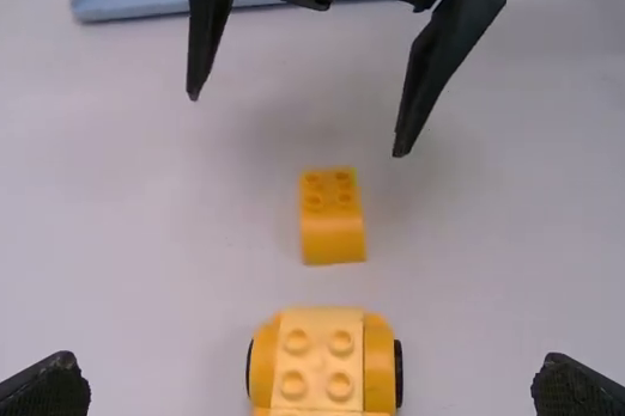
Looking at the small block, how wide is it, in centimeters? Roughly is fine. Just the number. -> 3
